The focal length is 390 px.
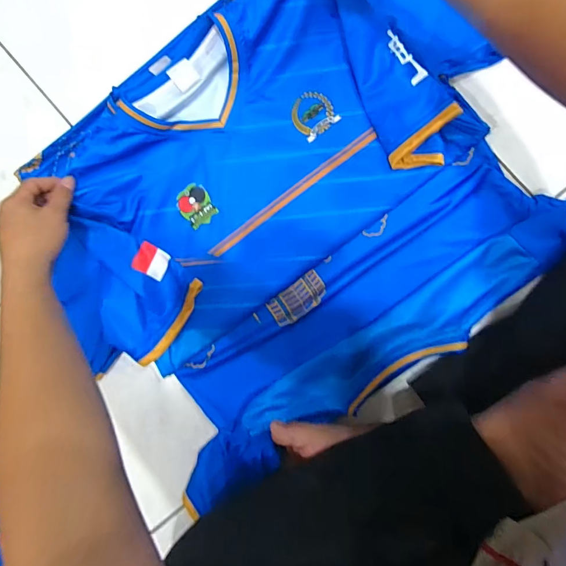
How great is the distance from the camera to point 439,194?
489 millimetres

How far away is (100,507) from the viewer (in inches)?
12.86

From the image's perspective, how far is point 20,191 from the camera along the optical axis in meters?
0.452

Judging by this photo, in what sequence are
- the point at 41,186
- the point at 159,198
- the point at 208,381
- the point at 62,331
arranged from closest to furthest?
1. the point at 62,331
2. the point at 41,186
3. the point at 159,198
4. the point at 208,381

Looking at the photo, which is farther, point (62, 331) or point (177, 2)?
point (177, 2)

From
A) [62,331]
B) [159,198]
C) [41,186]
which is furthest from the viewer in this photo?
[159,198]

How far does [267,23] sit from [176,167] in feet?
0.710

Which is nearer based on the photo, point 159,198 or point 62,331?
point 62,331

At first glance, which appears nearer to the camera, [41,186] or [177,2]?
[41,186]

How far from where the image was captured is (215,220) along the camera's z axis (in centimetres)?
52.7

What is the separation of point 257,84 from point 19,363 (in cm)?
39.3

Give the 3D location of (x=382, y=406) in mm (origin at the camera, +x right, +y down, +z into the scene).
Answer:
(135, 157, 564)

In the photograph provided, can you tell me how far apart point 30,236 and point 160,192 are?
16.6 centimetres

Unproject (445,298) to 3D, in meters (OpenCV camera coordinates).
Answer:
(0.210, 0.013, 0.512)

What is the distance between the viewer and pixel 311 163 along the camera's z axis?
0.495 meters

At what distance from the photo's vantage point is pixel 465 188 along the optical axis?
48.4cm

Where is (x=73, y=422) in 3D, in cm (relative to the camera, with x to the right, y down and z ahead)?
(-16.9, 10.8, 34.6)

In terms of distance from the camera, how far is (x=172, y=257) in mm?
542

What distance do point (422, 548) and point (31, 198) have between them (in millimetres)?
575

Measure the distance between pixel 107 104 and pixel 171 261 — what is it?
0.736 ft

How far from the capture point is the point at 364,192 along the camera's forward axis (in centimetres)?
50.1

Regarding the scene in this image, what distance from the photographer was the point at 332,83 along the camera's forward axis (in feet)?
1.505

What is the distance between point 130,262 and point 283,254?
0.208 metres
